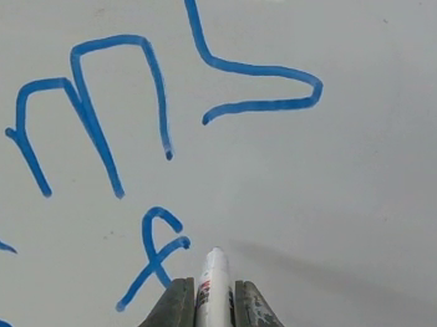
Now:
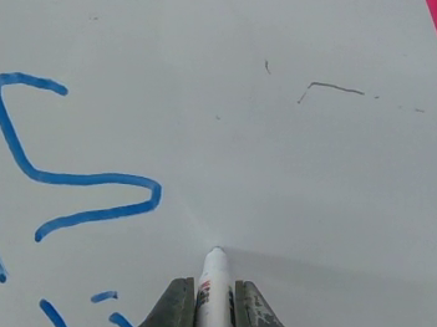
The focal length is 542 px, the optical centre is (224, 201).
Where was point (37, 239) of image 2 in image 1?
[205, 122]
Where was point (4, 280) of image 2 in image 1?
[170, 157]
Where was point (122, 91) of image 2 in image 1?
out of view
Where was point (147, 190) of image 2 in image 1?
[309, 87]
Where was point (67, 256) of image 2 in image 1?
[228, 142]
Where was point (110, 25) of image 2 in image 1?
out of view
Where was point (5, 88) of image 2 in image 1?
out of view
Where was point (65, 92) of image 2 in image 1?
out of view
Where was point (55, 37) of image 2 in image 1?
out of view
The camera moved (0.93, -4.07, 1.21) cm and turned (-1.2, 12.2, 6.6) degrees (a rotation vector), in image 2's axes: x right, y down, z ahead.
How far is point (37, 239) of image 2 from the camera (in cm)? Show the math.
Same point in image 1: (205, 122)
Lens distortion: small
Corrected for the turn = (205, 122) rotated by (1.2, -12.2, -6.6) degrees = (77, 117)
Shift in y = 117 - 239 = -122 px
Pixels from centre = 117 - 201 = -84 px
Depth = (focal length * move down - pixels from centre * move ahead) / shift = (542 * (-4.07) - (-84) * 1.21) / (-122) = (-2205.94 - (-101.64)) / (-122) = -2104.3 / (-122) = 17.2 cm
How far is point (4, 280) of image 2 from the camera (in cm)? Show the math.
Same point in image 1: (170, 157)
Lens distortion: small
Corrected for the turn = (170, 157) rotated by (1.2, -12.2, -6.6) degrees = (43, 157)
Shift in y = 157 - 280 = -123 px
Pixels from centre = 157 - 201 = -44 px
Depth = (focal length * move down - pixels from centre * move ahead) / shift = (542 * (-4.07) - (-44) * 1.21) / (-123) = (-2205.94 - (-53.24)) / (-123) = -2152.7 / (-123) = 17.5 cm
